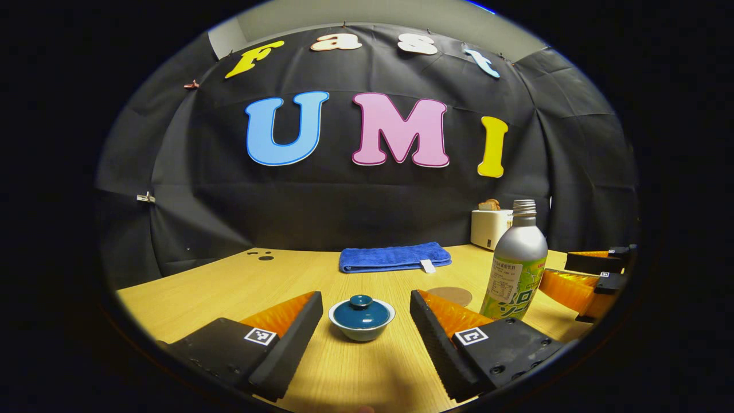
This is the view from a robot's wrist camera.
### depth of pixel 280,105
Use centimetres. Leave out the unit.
51.8

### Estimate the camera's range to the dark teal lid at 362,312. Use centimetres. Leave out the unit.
18.1

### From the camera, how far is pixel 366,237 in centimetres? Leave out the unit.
69.0

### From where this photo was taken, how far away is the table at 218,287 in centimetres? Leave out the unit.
28.1

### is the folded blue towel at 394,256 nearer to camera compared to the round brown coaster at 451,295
no

